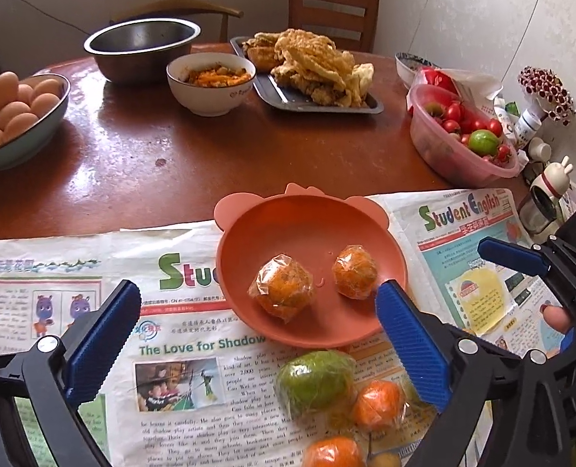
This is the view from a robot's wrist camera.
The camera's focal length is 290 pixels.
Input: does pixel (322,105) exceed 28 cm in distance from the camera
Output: Yes.
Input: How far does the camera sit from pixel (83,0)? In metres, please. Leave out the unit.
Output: 0.574
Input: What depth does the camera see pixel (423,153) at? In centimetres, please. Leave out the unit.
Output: 38.0
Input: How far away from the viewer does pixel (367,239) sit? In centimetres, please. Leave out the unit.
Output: 26.3
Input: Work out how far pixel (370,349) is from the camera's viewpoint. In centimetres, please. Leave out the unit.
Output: 21.8
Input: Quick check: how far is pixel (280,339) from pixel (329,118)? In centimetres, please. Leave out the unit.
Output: 32.0
